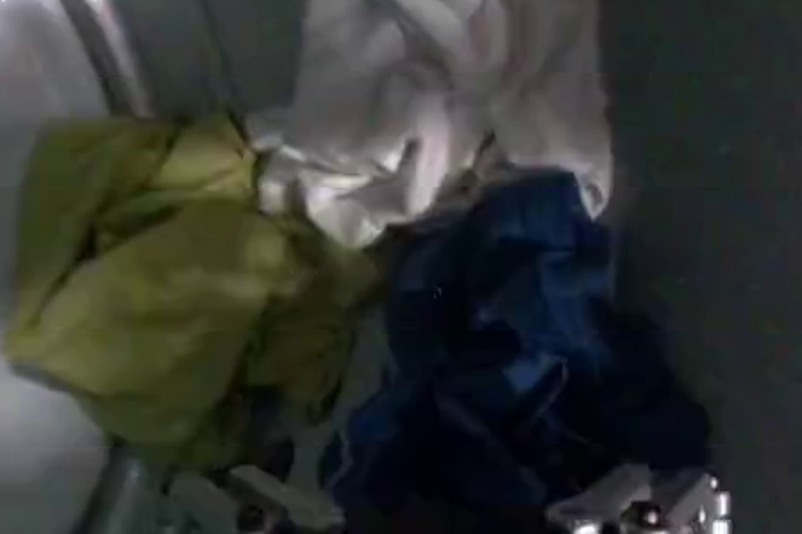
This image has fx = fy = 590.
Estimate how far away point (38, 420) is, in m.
0.400
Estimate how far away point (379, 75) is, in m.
0.327
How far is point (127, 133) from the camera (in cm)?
41.4
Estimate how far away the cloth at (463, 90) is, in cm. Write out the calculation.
Actual size ~ 16.8 cm
Edge pixels: (295, 90), (601, 90)
Size in pixels = 601 - 295 = 306 px
Depth = focal length * actual size / size in pixels = 590 * 16.8 / 306 = 32.4 cm
